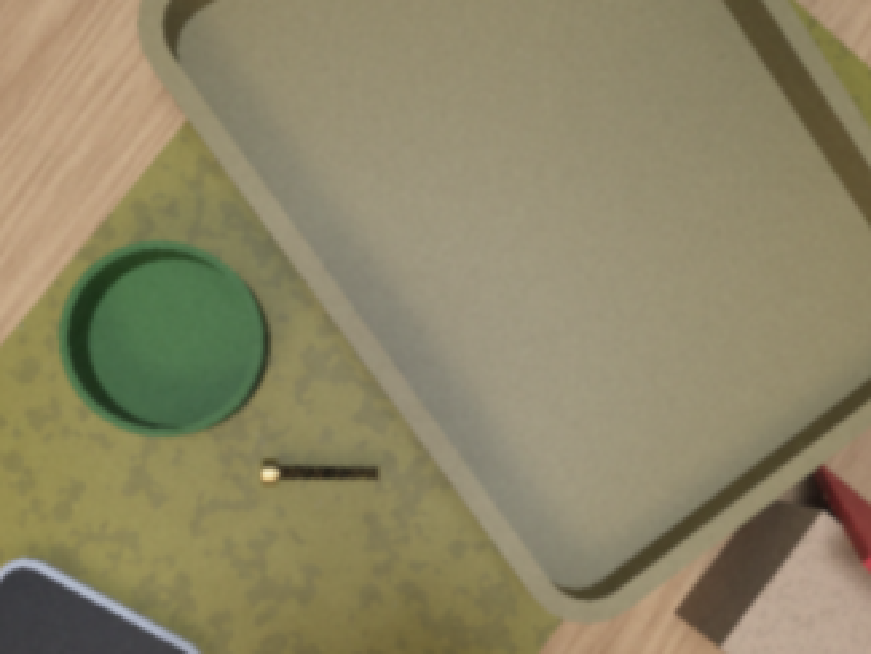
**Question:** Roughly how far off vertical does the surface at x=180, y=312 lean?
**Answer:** Roughly 90°.

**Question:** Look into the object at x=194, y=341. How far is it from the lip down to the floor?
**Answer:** Roughly 0.02 meters.

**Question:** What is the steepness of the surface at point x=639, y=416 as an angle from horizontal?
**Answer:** Roughly 0°.

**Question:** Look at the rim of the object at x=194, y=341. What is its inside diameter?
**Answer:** Roughly 0.06 meters.

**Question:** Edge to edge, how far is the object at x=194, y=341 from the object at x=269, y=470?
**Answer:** Roughly 0.02 meters.

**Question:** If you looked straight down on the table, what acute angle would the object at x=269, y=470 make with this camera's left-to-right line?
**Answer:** Roughly 1°.

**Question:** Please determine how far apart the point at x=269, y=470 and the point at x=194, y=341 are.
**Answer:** Roughly 0.05 meters.

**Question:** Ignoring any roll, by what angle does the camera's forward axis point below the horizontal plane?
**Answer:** Roughly 85°.

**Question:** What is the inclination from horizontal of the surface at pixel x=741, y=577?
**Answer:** Roughly 90°.

